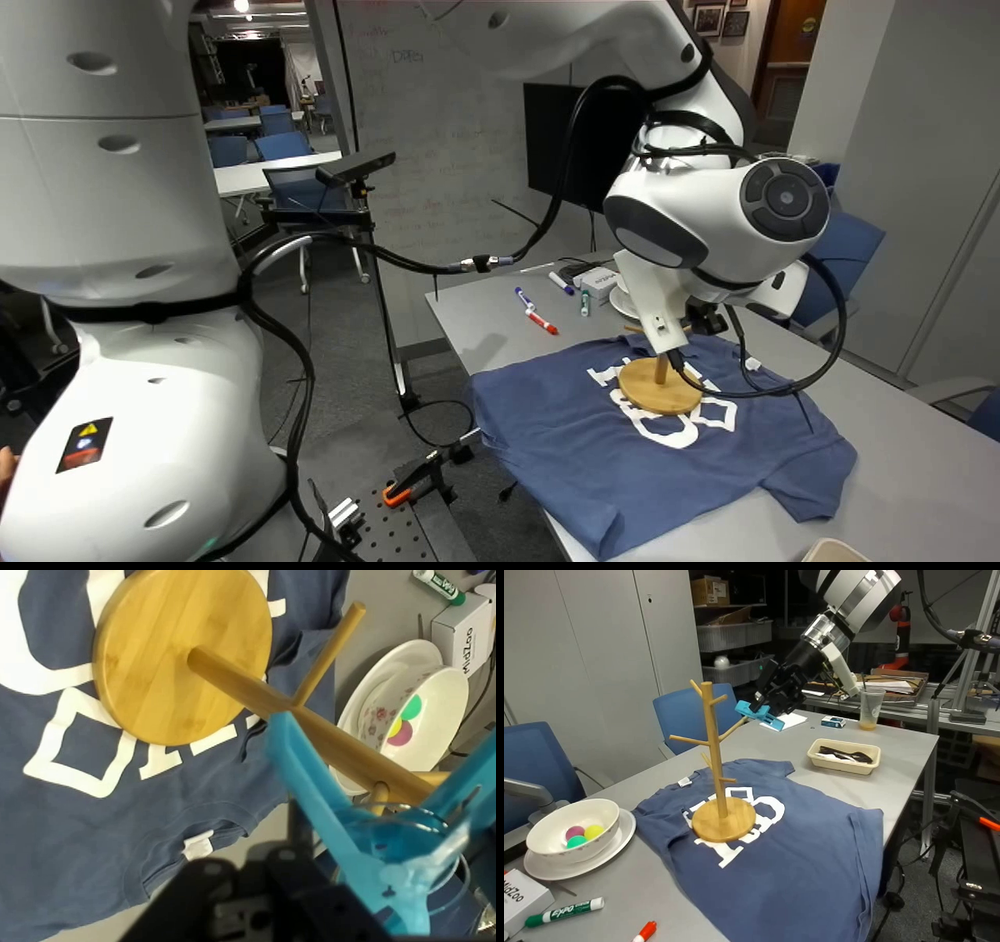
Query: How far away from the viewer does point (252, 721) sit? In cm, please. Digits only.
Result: 50.6
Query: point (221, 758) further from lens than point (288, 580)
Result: Yes.
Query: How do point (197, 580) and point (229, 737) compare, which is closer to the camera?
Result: point (197, 580)
